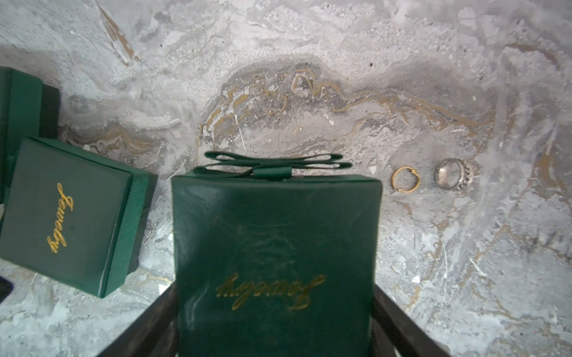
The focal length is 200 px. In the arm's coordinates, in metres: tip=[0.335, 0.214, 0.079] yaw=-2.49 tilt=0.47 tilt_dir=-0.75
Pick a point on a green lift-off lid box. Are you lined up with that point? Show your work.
Green lift-off lid box: pixel (78, 203)
Spot straight below the gripper: (283, 242)
Error right in the picture ≈ -0.138 m
Error up in the picture ≈ 0.032 m
Picture right, in the arm's axes = (cos(yaw), sin(yaw)) = (cos(-2.49), sin(-2.49)) = (-0.795, -0.606)
Picture up, in the arm's axes = (-sin(yaw), cos(yaw)) = (0.606, -0.795)
Move = error right × picture right + error up × picture up = -0.138 × (-0.795, -0.606) + 0.032 × (0.606, -0.795) = (0.129, 0.058) m
Goal = tip + move = (0.335, 0.214) + (0.129, 0.058) = (0.464, 0.272) m
Length of the move = √(0.129² + 0.058²) = 0.141 m
Lined up (within 0.02 m)? 0.141 ≥ 0.02, so no
